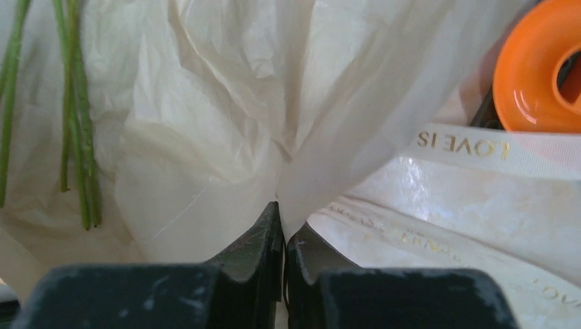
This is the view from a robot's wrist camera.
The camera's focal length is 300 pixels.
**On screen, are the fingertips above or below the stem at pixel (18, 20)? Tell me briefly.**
The fingertips appear below the stem at pixel (18, 20) in the picture.

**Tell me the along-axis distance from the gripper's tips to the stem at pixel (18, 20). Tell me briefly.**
About 14.3 centimetres along the axis.

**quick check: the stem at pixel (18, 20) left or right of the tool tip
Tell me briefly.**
Hmm, left.

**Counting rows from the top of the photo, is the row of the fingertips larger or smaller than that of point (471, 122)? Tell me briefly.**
The row number is larger for the fingertips.

